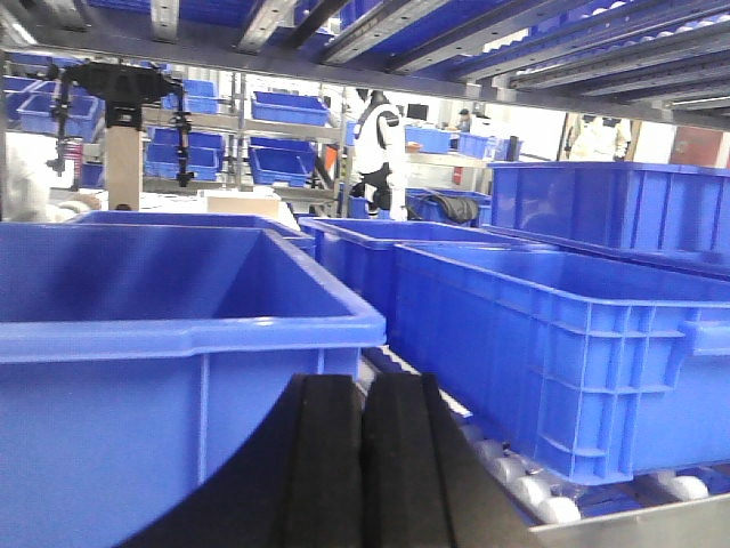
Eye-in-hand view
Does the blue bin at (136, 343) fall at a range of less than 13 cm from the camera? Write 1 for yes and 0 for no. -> 0
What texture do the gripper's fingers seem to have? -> They look dark and smooth, with no clear pattern.
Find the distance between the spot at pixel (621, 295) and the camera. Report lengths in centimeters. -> 78.9 cm
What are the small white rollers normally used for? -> They let things slide or roll along easily.
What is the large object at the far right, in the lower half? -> It is a blue plastic crate.
